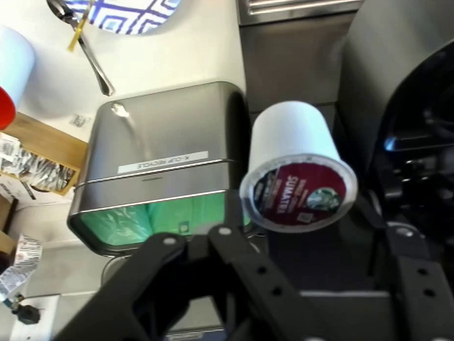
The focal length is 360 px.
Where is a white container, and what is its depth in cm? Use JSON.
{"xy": [300, 182], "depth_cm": 15.0}
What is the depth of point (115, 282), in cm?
9.7
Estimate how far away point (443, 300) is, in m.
0.085
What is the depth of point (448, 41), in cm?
19.1
